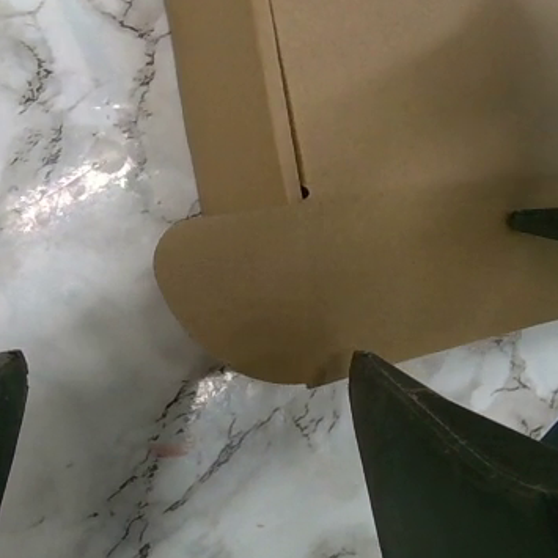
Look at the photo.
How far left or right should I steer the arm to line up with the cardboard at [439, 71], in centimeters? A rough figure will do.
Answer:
right 7
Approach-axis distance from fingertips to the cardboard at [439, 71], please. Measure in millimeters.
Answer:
78
